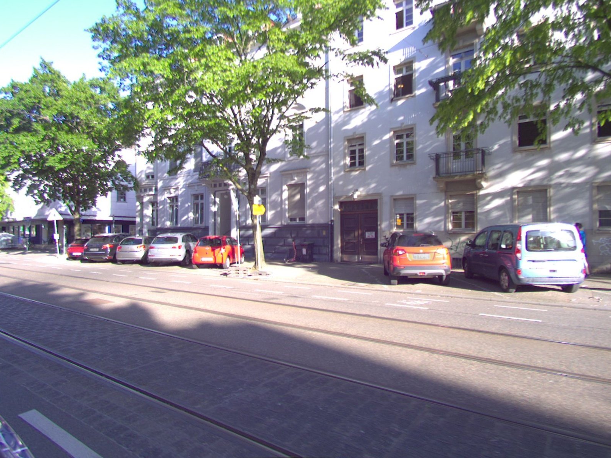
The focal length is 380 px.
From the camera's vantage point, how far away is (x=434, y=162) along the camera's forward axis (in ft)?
55.5

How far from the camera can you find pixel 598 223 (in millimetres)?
13649

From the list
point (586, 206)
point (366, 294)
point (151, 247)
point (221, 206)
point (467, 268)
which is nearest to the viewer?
point (366, 294)

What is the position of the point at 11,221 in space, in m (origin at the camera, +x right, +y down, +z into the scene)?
(-37.05, -0.92, 46.64)

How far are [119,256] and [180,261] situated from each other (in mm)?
4098

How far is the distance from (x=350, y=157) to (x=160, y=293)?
12258 mm

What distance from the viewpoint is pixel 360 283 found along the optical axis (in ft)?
41.8

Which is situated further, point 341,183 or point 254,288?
point 341,183

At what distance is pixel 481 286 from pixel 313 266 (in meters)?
9.26

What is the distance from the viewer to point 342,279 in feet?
45.6

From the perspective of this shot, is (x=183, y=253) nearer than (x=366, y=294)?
No

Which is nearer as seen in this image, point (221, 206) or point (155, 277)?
point (155, 277)

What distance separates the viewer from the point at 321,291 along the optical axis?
37.7 feet

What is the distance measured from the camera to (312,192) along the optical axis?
20.6 m

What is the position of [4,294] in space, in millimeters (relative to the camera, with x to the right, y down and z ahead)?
(-8280, 1739, 10152)

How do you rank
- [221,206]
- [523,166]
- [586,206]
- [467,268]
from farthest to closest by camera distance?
[221,206] → [523,166] → [586,206] → [467,268]

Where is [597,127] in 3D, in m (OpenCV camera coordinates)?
(10.20, -3.45, 13.70)

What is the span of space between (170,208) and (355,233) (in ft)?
51.4

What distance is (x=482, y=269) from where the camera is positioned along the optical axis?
11604mm

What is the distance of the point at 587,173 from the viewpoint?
1386cm

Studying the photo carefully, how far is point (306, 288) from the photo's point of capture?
12293 millimetres

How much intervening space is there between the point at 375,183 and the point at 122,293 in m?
12.4

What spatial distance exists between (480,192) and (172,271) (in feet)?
46.0
